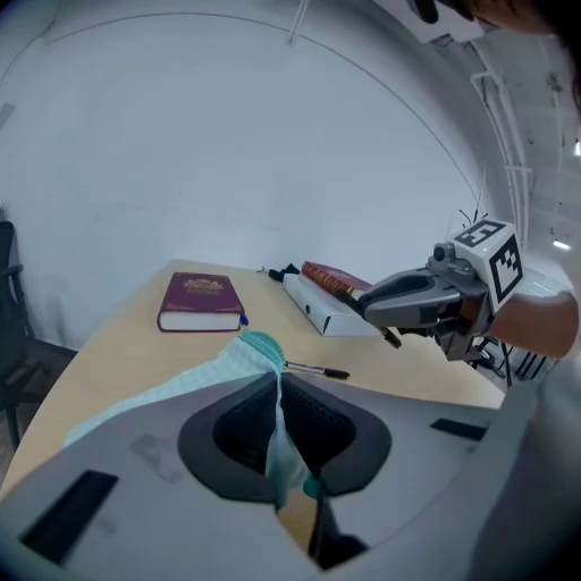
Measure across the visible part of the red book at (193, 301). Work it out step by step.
Physical size ≈ 15.3 cm
Opposite edges: (162, 301), (240, 301)
Size in the image = 240 - 162 = 78 px
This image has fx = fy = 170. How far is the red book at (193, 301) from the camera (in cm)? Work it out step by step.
Distance from the camera = focal length * physical size / size in the image = 170 * 15.3 / 78 = 33.3 cm
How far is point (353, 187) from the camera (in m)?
0.791
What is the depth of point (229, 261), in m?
0.786
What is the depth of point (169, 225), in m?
0.651
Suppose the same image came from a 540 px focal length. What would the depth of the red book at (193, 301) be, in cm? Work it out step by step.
Distance from the camera = focal length * physical size / size in the image = 540 * 15.3 / 78 = 105.9 cm
